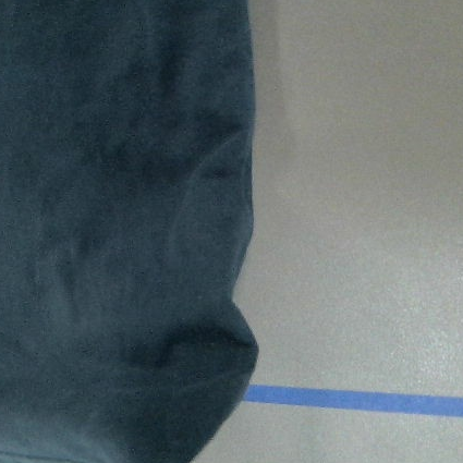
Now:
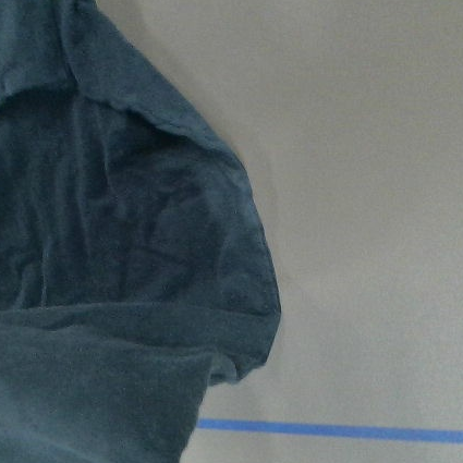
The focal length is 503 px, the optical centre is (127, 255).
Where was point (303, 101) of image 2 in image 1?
out of view
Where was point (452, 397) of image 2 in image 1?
out of view
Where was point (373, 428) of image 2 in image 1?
[397, 398]
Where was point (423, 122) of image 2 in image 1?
out of view
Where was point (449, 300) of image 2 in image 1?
out of view
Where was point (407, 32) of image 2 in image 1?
out of view
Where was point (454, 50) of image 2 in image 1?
out of view
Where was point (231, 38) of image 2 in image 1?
out of view
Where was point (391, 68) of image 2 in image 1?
out of view
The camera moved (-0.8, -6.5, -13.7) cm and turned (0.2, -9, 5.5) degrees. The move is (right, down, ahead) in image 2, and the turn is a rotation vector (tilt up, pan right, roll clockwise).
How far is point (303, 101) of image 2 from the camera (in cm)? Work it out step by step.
Match in image 1: out of view, so can't triangulate
Estimated depth ≈ 26.3 cm
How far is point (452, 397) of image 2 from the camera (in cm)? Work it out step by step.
Match in image 1: out of view, so can't triangulate
Estimated depth ≈ 30.1 cm
